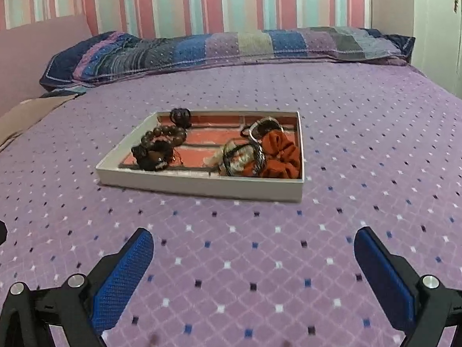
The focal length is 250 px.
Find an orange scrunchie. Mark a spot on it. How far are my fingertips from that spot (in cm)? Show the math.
Where the fingertips would meet: at (252, 229), depth ≈ 12.9 cm
Orange scrunchie: at (283, 164), depth ≈ 33.2 cm
Ahead = object depth − fingertip depth = 33.2 − 12.9 = 20.3 cm
Right of the fingertips ≈ 4.3 cm
Down from the fingertips ≈ -3.3 cm
Straight-line distance = √(ahead² + right² + down²) = √(20.3² + 4.3² + (-3.3)²) = 21.0 cm
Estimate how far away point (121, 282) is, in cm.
7.6
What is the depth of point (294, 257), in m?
0.243
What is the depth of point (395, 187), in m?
0.322
